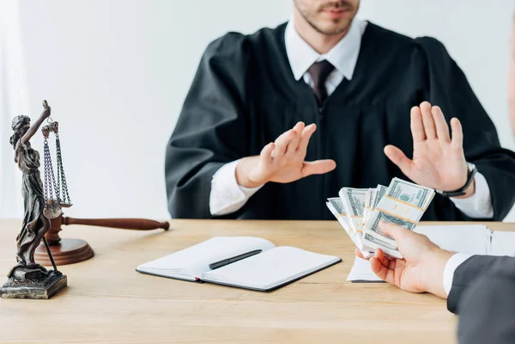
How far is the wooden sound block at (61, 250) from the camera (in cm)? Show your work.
Edges: (34, 258), (92, 248)
True span across the line of sight ~ 8.9 cm
Apparent span = sqrt((92 - 34)**2 + (258 - 248)**2) = 59 px
Focal length ~ 1310 px
Depth = focal length * true span / apparent span = 1310 * 8.9 / 59 = 197.6 cm
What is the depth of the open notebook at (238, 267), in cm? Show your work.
Edges: (137, 270), (340, 258)
True span across the line of sight ~ 30.0 cm
Apparent span = sqrt((340 - 137)**2 + (270 - 258)**2) = 203 px
Depth = focal length * true span / apparent span = 1310 * 30.0 / 203 = 193.6 cm
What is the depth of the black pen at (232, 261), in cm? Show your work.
Edges: (209, 267), (262, 250)
True span across the line of sight ~ 8.3 cm
Apparent span = sqrt((262 - 209)**2 + (267 - 250)**2) = 56 px
Depth = focal length * true span / apparent span = 1310 * 8.3 / 56 = 194.2 cm
